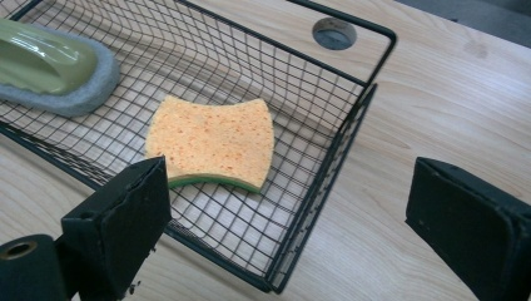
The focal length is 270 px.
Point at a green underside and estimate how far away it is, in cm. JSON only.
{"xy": [178, 182], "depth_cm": 21.2}
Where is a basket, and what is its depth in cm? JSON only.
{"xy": [192, 57], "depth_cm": 28.1}
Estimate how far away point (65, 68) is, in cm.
22.8
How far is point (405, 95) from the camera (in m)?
0.269
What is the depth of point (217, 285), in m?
0.199
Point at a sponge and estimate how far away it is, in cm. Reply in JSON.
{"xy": [214, 139], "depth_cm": 21.3}
